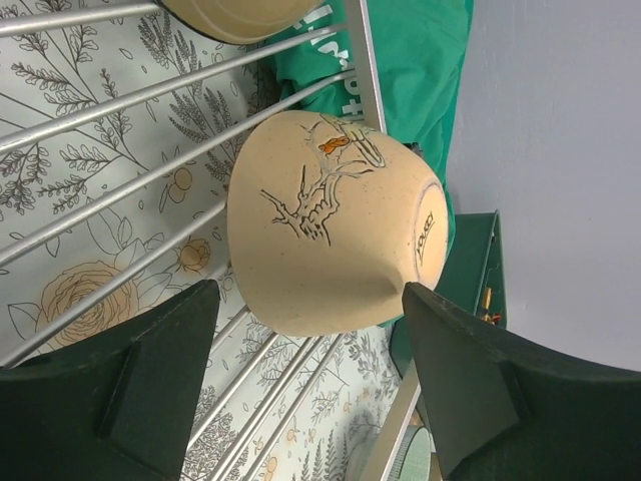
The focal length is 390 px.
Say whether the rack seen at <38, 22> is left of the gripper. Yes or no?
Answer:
yes
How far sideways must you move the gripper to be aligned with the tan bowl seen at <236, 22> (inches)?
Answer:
left 0.9in
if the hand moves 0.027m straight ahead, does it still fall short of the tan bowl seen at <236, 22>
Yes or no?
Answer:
yes
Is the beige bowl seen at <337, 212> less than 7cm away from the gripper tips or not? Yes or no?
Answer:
yes
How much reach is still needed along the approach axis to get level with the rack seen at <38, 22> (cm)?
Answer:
2.6cm
